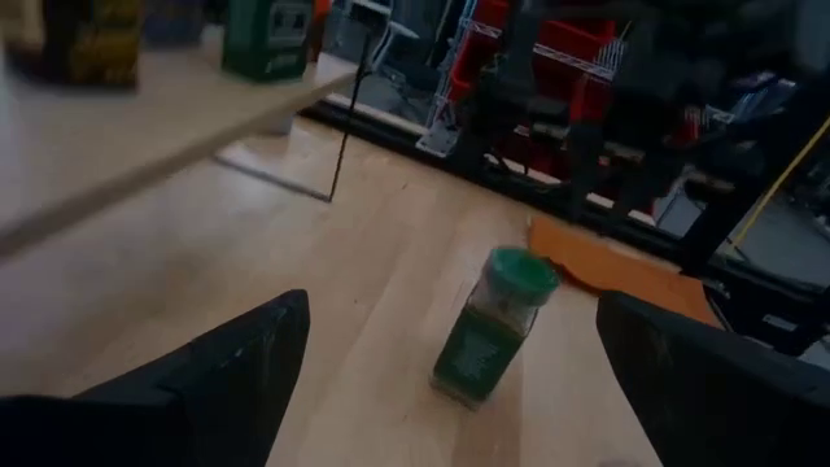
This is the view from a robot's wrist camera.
Prompt: How long is a straight line from the fingertips to the green-lidded jar at (516, 284)? Reply in plain English.
Response: That's about 13.9 cm.

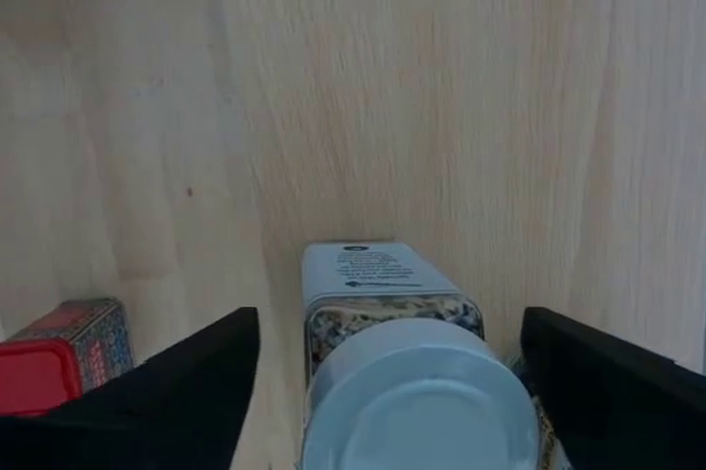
Prompt: How long is a straight line from the fingertips to the lid at (422, 426)? Reply in plain English.
Response: That's about 3.5 cm.

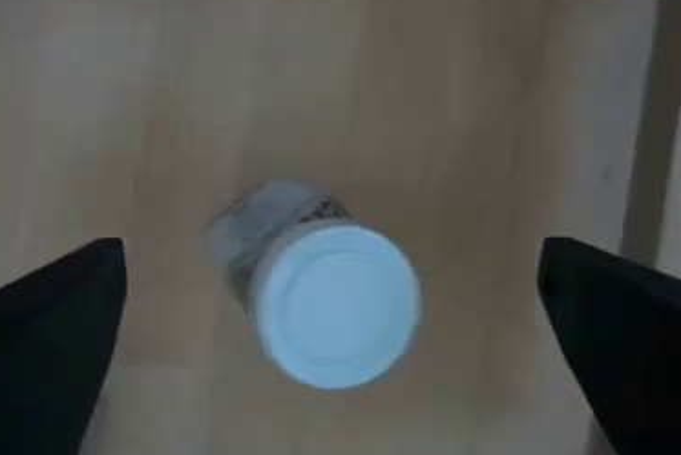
Prompt: How long is a straight line from the fingertips to the lid at (338, 300)? Reply in plain English.
Response: That's about 5.8 cm.

